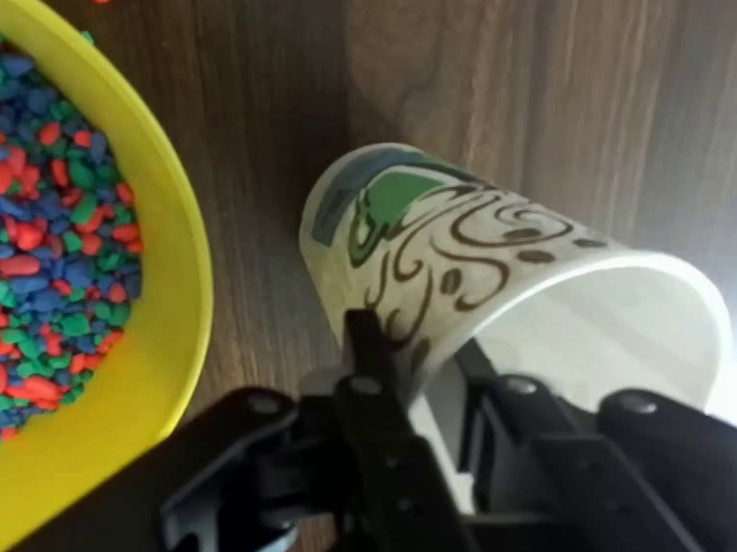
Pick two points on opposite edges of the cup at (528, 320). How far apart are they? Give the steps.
Physical size ≈ 12.9 cm
Edge pixels: (301, 226), (708, 396)
Size in the image = √((708 - 301)² + (396 - 226)²) = 441 px
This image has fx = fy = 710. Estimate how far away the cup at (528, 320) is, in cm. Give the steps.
Distance from the camera = focal length × physical size / size in the image = 710 × 12.9 / 441 = 20.8 cm
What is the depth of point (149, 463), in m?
0.103
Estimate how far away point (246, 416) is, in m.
0.116
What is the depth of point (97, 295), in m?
0.202
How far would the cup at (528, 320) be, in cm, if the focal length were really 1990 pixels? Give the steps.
Distance from the camera = focal length × physical size / size in the image = 1990 × 12.9 / 441 = 58.2 cm
